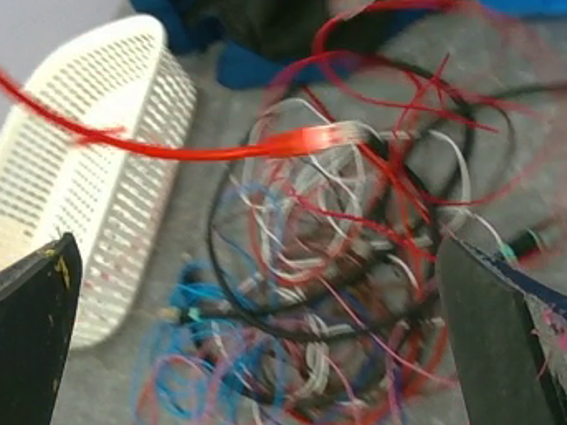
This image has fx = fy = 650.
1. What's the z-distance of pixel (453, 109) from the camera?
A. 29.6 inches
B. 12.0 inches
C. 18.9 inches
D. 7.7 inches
C. 18.9 inches
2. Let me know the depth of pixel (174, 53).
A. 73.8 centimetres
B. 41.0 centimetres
A. 73.8 centimetres
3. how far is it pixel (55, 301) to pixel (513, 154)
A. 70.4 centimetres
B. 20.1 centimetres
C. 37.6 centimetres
C. 37.6 centimetres
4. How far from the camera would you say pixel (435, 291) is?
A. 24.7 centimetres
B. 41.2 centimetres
B. 41.2 centimetres
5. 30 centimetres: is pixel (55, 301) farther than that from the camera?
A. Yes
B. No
B. No
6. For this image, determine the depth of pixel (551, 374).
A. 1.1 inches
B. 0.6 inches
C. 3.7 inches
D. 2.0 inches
C. 3.7 inches
